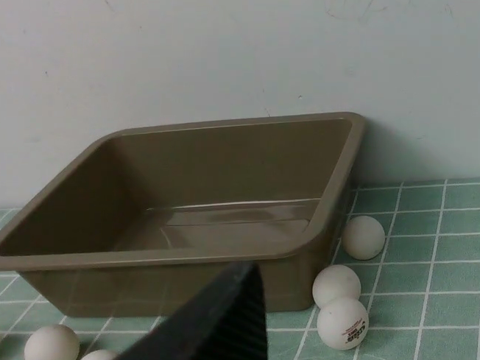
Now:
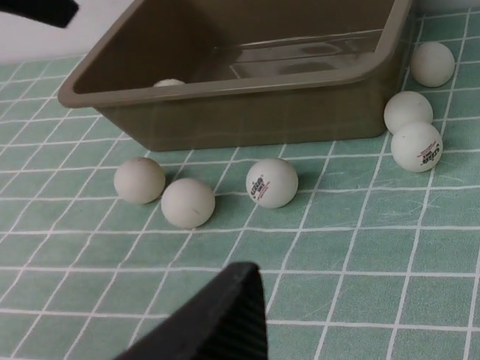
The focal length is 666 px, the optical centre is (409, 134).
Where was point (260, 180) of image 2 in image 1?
hidden
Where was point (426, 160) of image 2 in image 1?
[351, 337]
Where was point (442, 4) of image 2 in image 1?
[376, 177]
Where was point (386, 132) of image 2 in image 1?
[314, 305]
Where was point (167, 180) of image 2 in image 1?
[81, 350]
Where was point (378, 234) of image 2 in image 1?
out of view
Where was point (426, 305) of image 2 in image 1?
out of view
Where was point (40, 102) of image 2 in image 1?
out of view
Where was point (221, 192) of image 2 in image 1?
out of view
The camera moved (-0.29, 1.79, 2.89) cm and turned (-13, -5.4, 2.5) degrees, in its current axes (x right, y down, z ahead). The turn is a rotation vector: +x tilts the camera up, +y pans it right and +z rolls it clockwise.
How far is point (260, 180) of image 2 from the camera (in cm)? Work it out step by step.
Same point in image 1: hidden, so can't triangulate
Estimated depth ≈ 51.9 cm
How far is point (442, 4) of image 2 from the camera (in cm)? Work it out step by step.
Same point in image 1: (376, 177)
Lens distortion: small
Corrected for the turn = (376, 177) rotated by (13, 5.4, -2.5) degrees = (438, 25)
Disparity in y = 25 - 4 = 21 px
Pixels from centre = 25 - 134 = -109 px
Depth = (focal length · move down - pixels from centre · move ahead) / disparity = (666 · 1.79 - (-109) · 2.89) / 21 = (1192.14 - (-315.01)) / 21 = 1507.15 / 21 = 71.8 cm
